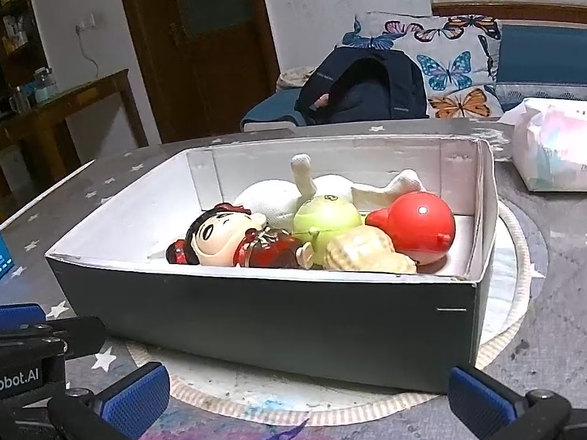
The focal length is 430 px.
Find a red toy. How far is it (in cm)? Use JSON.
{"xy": [419, 223], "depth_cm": 26.1}
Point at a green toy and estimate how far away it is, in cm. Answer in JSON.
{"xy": [323, 217], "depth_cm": 28.2}
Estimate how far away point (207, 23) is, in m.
2.222
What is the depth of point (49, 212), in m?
0.578
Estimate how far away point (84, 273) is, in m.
0.250
